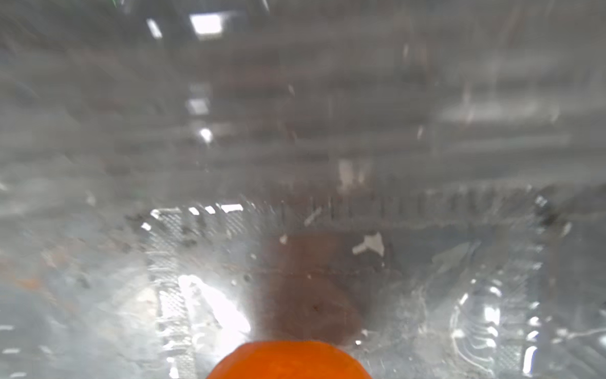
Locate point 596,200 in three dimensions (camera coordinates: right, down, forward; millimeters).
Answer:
(95, 4, 114)

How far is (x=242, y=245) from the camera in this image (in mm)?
122

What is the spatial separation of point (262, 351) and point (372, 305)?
0.170 ft

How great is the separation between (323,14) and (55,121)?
94mm

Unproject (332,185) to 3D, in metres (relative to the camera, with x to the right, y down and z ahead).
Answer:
(0.009, -0.001, 0.117)

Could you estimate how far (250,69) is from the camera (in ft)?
0.367

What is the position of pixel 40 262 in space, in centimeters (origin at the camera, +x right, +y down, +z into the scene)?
(-10.0, 2.6, 12.6)

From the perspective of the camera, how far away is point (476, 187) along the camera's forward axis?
115 millimetres

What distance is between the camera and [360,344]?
0.127m

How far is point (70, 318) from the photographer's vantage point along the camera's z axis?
13.0 cm

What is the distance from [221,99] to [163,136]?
2.3cm

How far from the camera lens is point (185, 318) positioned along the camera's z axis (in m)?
0.128

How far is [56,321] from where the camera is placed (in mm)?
131

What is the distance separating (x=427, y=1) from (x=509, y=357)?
0.117 m

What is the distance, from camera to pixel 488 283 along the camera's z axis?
12.0 centimetres

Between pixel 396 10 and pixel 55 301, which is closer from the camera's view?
pixel 396 10

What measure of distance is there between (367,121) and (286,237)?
4.5 cm

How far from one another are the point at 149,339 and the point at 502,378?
0.449 ft

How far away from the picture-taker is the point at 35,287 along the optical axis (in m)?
0.128
